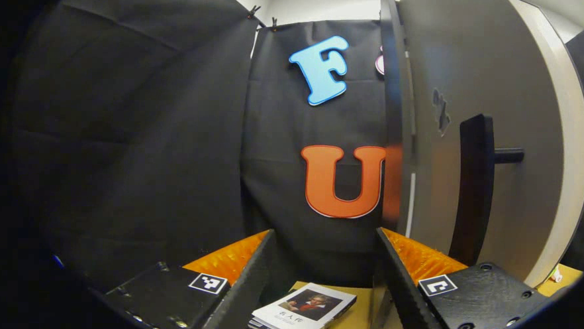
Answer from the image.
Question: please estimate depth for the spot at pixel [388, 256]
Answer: Approx. 4.4 inches

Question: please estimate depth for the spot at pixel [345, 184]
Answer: Approx. 29.0 inches

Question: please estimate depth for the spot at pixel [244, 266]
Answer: Approx. 4.1 inches

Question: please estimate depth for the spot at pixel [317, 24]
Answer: Approx. 31.6 inches

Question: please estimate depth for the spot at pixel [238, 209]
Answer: Approx. 29.4 inches

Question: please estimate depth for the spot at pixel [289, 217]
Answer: Approx. 30.2 inches

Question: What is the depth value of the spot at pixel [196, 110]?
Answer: Approx. 22.9 inches

